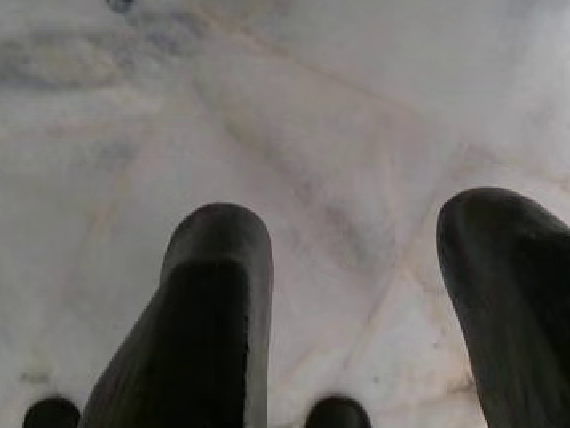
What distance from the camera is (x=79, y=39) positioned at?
0.744 meters

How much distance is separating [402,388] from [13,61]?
568 millimetres

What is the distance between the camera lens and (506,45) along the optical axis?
0.671 m

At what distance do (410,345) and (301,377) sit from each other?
0.115 metres

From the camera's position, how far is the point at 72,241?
0.709 metres

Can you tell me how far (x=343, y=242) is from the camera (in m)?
0.666

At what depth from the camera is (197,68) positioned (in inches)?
28.24

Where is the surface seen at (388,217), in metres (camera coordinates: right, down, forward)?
(0.106, 0.004, 0.664)

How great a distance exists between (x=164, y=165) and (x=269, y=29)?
7.41 inches

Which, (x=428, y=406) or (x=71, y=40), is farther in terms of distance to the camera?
(x=71, y=40)

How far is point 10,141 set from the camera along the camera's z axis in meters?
0.738

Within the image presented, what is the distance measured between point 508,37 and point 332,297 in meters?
0.325

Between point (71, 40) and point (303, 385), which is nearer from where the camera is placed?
point (303, 385)

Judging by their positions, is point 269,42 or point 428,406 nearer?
point 428,406

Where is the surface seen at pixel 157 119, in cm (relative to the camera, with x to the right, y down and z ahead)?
(-14.0, -10.3, 71.6)

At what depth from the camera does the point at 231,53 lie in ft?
2.343

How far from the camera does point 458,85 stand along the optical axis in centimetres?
67.3

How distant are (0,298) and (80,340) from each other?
10.5 cm

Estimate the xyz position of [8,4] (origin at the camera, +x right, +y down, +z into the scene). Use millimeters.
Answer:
(-326, -247, 770)

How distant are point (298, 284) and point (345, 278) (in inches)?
1.90

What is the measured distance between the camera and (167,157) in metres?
0.708
